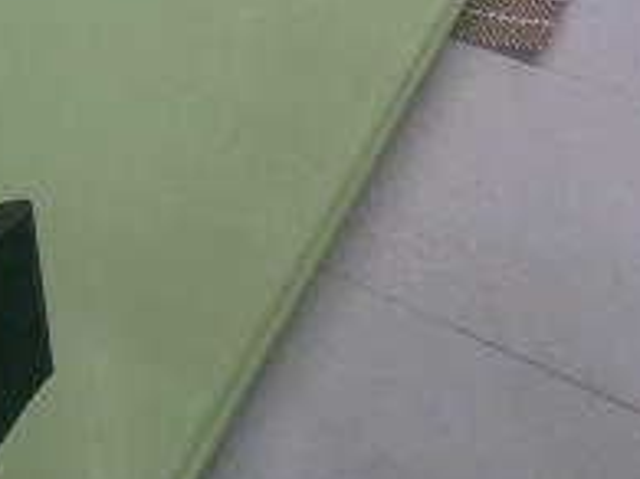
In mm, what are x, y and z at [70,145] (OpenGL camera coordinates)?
(-78, 30, -223)

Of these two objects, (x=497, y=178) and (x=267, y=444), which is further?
(x=497, y=178)

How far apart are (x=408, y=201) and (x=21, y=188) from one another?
117 mm

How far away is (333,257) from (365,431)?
0.156 feet

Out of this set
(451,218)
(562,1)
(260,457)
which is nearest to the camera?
(260,457)

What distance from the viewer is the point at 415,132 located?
0.215 meters

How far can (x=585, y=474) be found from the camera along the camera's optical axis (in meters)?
0.169

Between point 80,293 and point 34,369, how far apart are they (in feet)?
0.375

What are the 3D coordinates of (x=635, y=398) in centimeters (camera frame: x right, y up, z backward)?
(7.7, -3.9, -17.6)

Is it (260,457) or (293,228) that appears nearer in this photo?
(260,457)

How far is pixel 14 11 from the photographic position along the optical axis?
0.253 metres

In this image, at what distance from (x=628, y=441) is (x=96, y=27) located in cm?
20.7

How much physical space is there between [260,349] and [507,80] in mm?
114

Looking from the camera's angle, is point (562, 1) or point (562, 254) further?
point (562, 1)

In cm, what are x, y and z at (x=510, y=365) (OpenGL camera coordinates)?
(4.8, -3.2, -18.2)

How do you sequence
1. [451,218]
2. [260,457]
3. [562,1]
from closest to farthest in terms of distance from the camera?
[260,457] → [451,218] → [562,1]

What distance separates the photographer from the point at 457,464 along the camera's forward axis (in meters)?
0.172

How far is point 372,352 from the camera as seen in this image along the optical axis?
18.6 centimetres

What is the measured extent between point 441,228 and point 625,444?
70 millimetres

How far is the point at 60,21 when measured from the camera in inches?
9.77

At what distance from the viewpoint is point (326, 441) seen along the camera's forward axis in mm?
177

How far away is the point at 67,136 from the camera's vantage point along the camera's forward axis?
0.739 feet

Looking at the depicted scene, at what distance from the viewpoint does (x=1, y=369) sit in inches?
3.20
